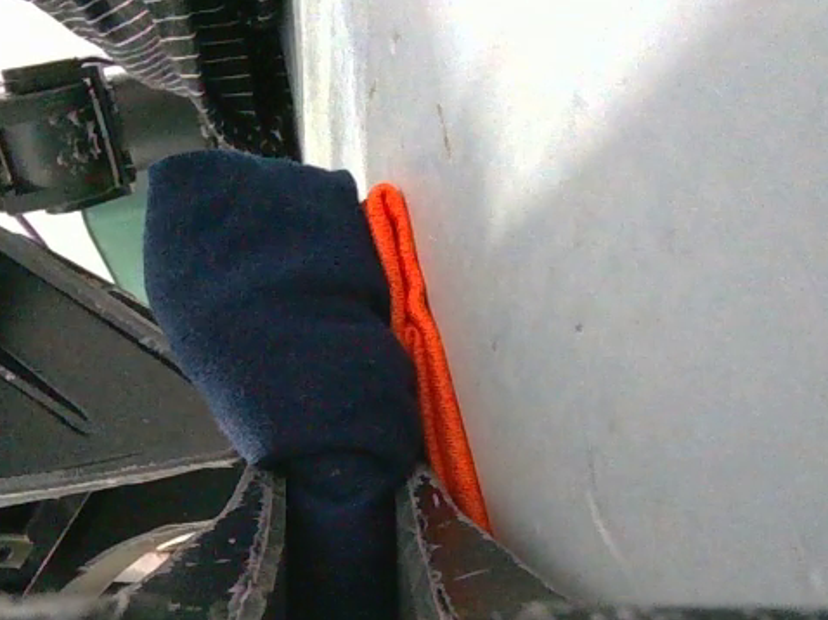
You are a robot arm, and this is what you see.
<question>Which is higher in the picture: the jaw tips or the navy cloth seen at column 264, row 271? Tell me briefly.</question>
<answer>The navy cloth seen at column 264, row 271 is higher in the picture.</answer>
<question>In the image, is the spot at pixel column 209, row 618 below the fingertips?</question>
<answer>Yes.</answer>
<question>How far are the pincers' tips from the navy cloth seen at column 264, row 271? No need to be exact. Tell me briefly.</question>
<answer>Close to 0.05 metres.</answer>
